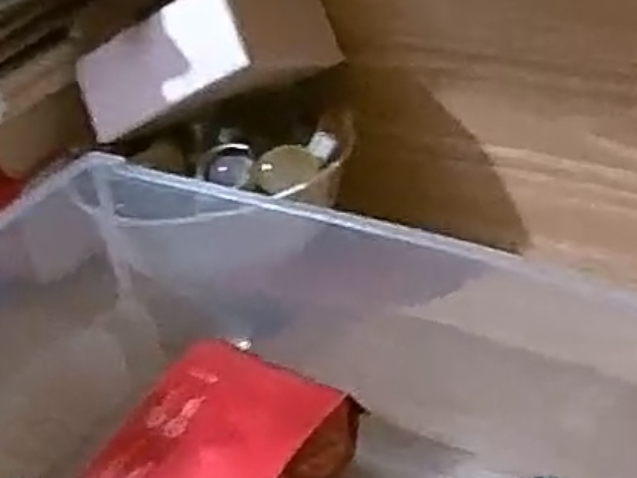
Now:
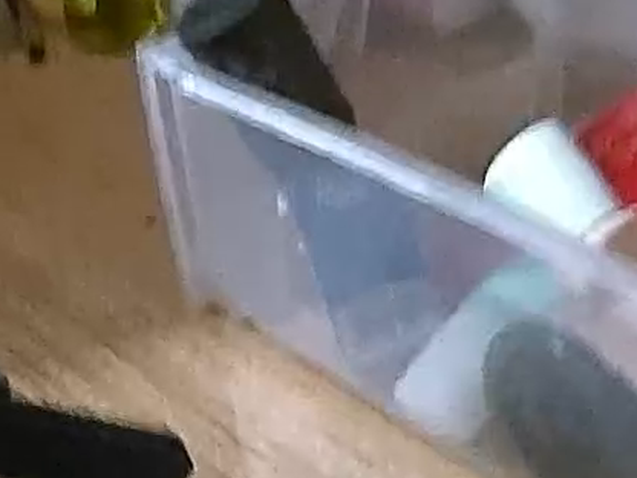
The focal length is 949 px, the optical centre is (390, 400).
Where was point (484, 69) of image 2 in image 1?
[58, 345]
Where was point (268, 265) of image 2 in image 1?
out of view
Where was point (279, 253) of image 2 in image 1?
out of view
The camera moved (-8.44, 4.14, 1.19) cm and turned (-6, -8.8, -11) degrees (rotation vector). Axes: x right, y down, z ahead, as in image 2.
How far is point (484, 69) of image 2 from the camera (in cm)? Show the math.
In image 1: (58, 345)
Lens distortion: too large to triangulate
Estimated depth ≈ 29.3 cm
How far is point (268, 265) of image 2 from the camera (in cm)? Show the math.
In image 1: out of view, so can't triangulate
Estimated depth ≈ 22.2 cm
